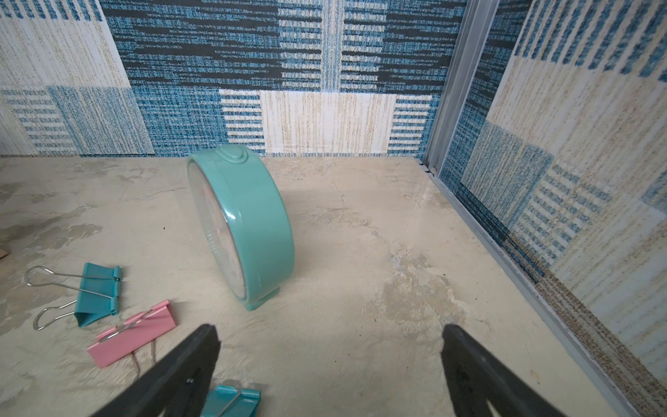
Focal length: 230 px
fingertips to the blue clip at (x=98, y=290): 241 mm
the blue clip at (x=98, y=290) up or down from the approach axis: down
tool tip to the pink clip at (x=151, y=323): 179 mm
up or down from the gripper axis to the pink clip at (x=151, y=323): down
